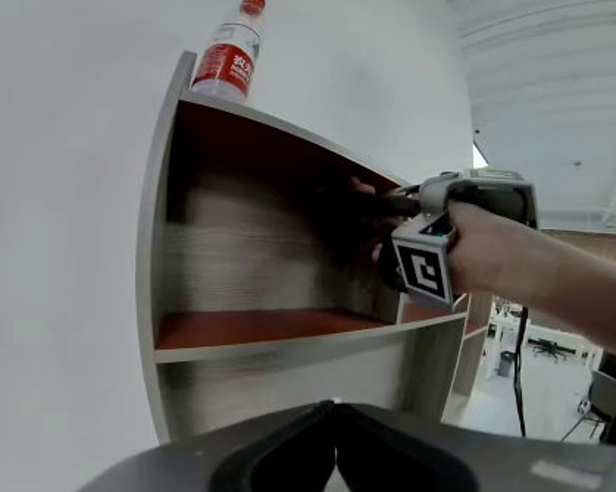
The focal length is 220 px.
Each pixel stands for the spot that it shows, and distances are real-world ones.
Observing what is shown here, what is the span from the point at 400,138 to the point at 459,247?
0.46 m

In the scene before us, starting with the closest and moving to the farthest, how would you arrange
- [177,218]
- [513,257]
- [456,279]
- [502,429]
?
[513,257]
[456,279]
[177,218]
[502,429]

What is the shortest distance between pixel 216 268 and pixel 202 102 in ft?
0.66

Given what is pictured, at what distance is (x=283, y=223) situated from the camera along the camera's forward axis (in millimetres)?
350

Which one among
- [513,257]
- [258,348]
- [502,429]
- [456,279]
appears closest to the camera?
[513,257]

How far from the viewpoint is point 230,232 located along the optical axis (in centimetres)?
30.8

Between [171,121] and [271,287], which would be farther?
[271,287]

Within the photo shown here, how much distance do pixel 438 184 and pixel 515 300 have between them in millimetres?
119

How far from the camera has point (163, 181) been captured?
0.629 ft

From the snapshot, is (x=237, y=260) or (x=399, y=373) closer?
(x=237, y=260)

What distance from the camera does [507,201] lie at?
160mm

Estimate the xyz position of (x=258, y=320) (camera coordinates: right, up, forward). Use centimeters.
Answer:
(-6.4, -9.3, 26.6)

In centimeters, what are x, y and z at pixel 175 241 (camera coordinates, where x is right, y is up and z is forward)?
(-17.0, 1.1, 27.1)

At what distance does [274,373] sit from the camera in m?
0.33

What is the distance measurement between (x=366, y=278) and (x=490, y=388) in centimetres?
259.9

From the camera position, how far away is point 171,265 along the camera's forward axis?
10.48 inches

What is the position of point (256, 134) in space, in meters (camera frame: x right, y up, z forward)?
(-0.052, 0.113, 0.219)

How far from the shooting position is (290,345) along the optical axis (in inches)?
8.21

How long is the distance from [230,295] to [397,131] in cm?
52.1

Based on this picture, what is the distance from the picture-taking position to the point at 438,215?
17.8 centimetres

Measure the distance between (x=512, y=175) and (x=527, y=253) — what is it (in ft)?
0.31

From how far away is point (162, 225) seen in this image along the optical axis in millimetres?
228

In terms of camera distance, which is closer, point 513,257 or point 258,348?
point 513,257
